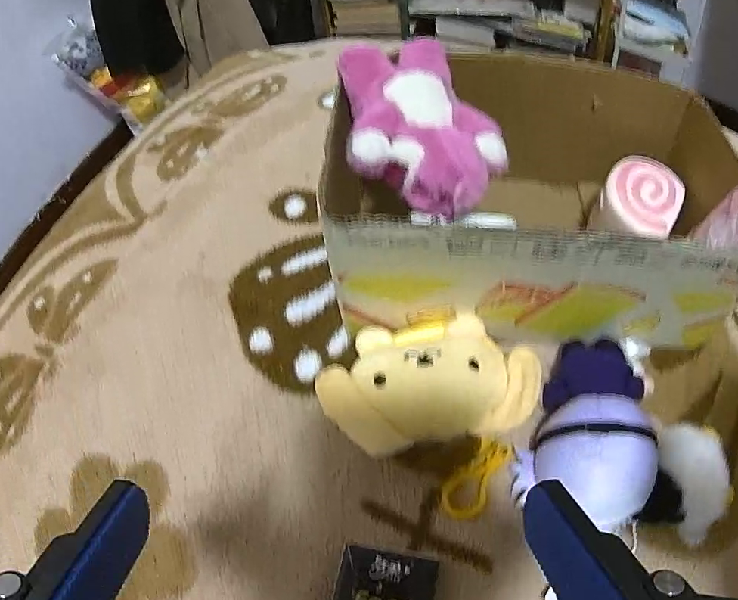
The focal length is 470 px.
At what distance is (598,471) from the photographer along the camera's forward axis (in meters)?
0.19

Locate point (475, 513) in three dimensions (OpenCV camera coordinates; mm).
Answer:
(56, 108, 218)

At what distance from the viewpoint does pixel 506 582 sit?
0.20 meters

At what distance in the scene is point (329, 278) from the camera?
12.03 inches

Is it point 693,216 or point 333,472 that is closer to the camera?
point 333,472

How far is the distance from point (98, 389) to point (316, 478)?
163 millimetres

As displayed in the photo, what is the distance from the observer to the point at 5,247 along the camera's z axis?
3.006 feet

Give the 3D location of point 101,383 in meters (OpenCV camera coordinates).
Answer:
(-0.180, 0.053, 0.275)

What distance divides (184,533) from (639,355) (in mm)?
292

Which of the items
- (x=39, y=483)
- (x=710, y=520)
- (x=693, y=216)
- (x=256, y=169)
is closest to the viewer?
(x=710, y=520)

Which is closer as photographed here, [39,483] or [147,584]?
[147,584]

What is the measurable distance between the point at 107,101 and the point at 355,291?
112.5cm

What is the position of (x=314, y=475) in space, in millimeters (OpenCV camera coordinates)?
(-29, 94, 238)

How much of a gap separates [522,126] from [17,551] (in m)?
0.45

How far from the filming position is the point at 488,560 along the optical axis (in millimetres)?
206

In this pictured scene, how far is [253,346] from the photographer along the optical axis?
28.2 centimetres

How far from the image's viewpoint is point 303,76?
49.2 centimetres

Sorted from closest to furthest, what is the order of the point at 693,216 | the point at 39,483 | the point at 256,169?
the point at 39,483 < the point at 693,216 < the point at 256,169

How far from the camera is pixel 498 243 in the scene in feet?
0.63

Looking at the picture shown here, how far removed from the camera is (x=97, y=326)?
299mm

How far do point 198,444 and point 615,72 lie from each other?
0.35 meters

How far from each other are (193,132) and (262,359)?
30.9 centimetres

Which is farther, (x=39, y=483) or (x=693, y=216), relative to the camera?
(x=693, y=216)
